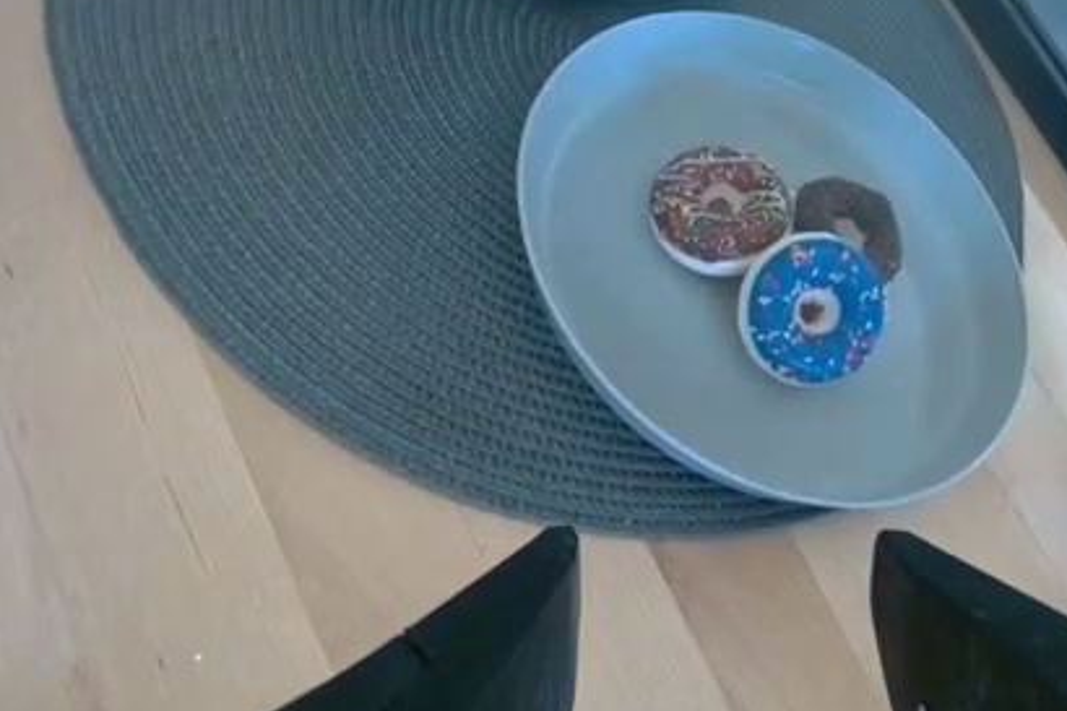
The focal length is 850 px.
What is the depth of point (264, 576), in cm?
21.2
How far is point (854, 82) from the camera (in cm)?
34.1
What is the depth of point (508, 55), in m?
0.303
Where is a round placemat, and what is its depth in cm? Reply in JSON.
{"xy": [297, 102], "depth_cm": 26.6}
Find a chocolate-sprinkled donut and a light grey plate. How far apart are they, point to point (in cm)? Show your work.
Chocolate-sprinkled donut: pixel (834, 201), depth ≈ 30.0 cm
Light grey plate: pixel (685, 79), depth ≈ 32.6 cm
Gap in the image plane ≈ 7.5 cm
Depth gap = 32.6 - 30.0 = 2.6 cm
Straight-line distance = √(gap in the image plane² + depth gap²) = √(7.5² + 2.6²) = 7.9 cm
